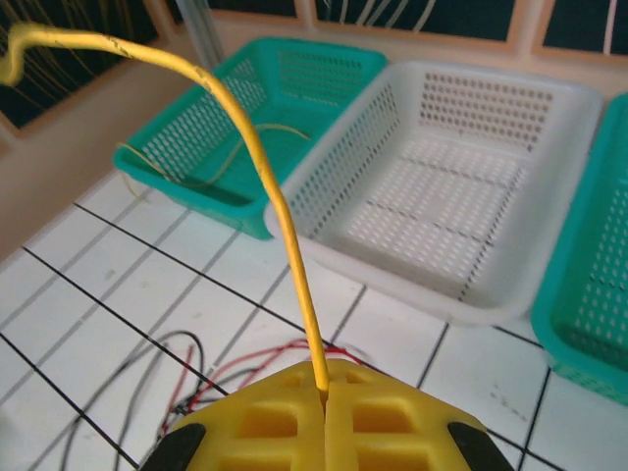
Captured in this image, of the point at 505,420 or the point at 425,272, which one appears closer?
the point at 505,420

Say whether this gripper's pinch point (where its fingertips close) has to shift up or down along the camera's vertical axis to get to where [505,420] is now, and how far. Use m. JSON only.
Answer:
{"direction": "down", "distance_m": 0.129}

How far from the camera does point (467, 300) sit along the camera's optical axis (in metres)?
0.419

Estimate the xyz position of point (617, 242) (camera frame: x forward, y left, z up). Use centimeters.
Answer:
(43.2, -34.3, -0.4)

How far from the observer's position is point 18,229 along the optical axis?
2.109 feet

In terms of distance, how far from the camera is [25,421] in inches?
16.77

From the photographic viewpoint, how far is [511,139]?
20.65 inches

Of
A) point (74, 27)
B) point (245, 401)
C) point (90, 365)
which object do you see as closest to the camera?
point (245, 401)

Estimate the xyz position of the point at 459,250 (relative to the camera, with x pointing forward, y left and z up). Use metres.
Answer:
(0.459, -0.173, -0.013)

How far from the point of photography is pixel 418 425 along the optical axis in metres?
0.063

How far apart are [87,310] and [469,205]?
20.30 inches

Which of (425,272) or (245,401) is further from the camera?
(425,272)

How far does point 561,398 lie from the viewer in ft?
1.149

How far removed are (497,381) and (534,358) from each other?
0.144 feet

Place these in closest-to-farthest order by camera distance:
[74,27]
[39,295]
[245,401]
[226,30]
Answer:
1. [245,401]
2. [39,295]
3. [74,27]
4. [226,30]

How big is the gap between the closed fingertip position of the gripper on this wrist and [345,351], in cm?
33.0

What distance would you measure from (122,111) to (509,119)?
0.663 meters

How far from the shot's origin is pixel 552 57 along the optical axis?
499 millimetres

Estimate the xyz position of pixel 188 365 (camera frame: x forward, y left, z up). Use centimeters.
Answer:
(43.4, 14.0, -14.1)

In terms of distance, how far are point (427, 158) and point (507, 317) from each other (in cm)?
31.8

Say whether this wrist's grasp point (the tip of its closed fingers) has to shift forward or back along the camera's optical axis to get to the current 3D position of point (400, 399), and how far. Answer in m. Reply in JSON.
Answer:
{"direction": "back", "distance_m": 0.023}

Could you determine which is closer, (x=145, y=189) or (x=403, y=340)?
(x=403, y=340)

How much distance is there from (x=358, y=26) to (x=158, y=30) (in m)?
0.391

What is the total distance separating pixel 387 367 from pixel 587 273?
0.792ft

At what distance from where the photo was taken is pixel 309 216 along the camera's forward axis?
46.4 cm

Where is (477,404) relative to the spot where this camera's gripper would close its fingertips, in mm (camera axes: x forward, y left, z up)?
(267, -151, -120)

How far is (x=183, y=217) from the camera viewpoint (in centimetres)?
57.9
